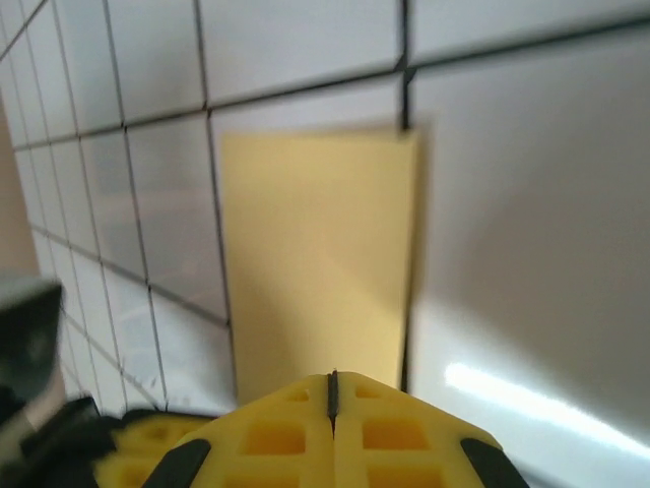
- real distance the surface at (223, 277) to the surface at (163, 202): 0.066 meters
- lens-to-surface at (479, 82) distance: 0.089 meters
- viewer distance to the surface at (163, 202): 0.221 meters
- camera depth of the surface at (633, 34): 0.069 meters
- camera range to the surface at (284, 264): 0.153 meters
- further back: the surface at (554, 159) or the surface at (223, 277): The surface at (223, 277)
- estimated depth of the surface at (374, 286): 0.124 meters
